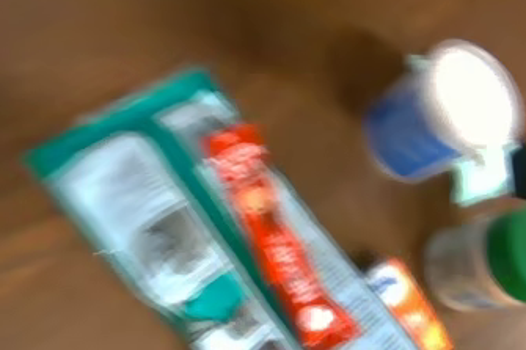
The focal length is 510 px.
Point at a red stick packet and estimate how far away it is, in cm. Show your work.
Location: (236, 153)
Edge pixels: (223, 130), (334, 346)
Apparent size = sqrt((334 - 223)^2 + (346 - 130)^2) = 243 px
Real size ≈ 15.4 cm
Distance = focal length * real size / apparent size = 510 * 15.4 / 243 = 32.3 cm
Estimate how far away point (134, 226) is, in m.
0.296
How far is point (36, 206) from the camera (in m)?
0.303
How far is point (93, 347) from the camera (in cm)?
29.6
